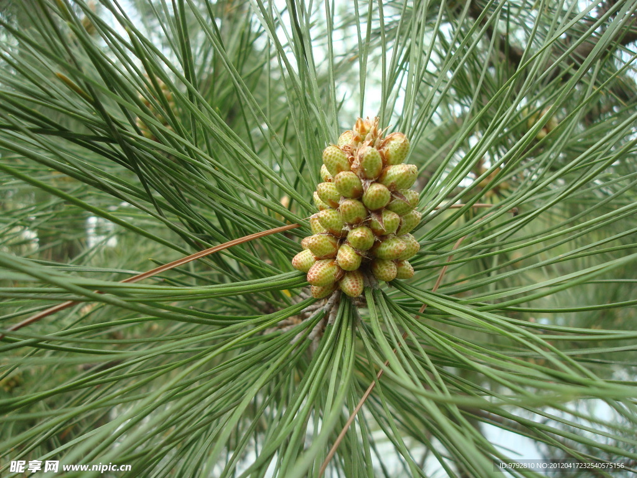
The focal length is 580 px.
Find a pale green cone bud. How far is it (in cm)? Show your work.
Pixel: (399, 177)
Endpoints: (378, 180), (417, 173)
Apparent size = √((417 − 378)² + (180 − 173)²) = 40 px
Real size ≈ 1.2 cm
Distance from the camera = focal length × real size ÷ apparent size = 580 × 1.2 ÷ 40 = 17.4 cm
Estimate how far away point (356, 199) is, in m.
0.175
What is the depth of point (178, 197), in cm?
17.9
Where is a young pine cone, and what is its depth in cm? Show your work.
Pixel: (362, 213)
Endpoints: (343, 291), (377, 117)
Apparent size = √((377 − 343)² + (291 − 117)²) = 177 px
Real size ≈ 5.4 cm
Distance from the camera = focal length × real size ÷ apparent size = 580 × 5.4 ÷ 177 = 17.7 cm
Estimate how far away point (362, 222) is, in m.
0.177
